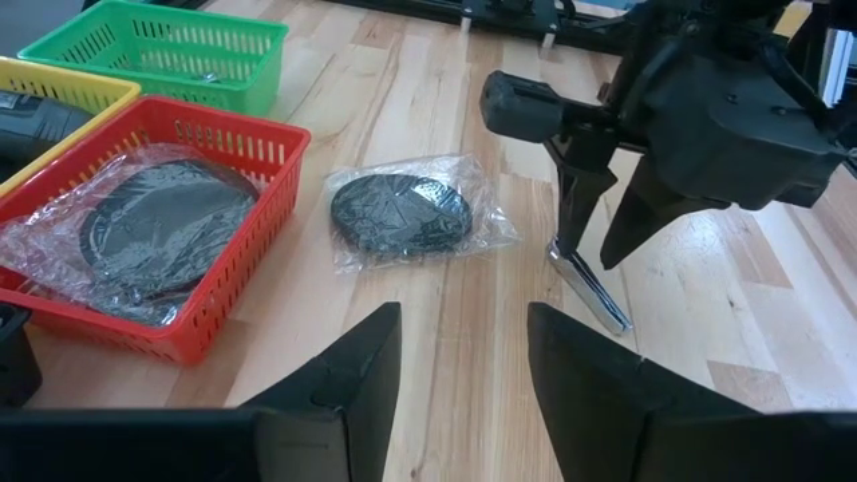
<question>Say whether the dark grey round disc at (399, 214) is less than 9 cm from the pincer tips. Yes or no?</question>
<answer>No.</answer>
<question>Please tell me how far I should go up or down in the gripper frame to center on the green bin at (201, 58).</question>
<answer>Up by 8.1 cm.</answer>
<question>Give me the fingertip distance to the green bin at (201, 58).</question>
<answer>39.5 cm.</answer>
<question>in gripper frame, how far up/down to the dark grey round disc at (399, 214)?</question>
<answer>Down by 2.7 cm.</answer>
